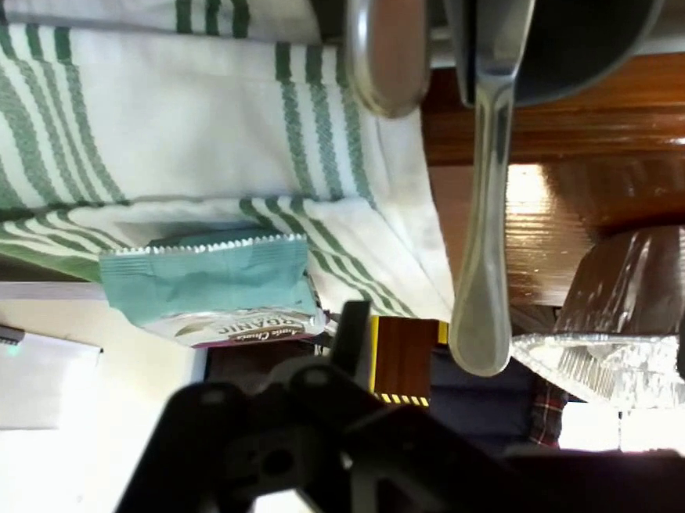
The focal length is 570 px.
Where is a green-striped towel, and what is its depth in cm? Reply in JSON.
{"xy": [199, 109], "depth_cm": 23.1}
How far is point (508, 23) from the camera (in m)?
0.154
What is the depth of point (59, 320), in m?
2.614
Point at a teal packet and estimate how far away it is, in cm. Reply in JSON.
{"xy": [214, 281], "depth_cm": 25.8}
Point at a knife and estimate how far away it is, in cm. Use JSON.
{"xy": [489, 210], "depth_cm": 16.7}
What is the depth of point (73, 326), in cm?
270.6
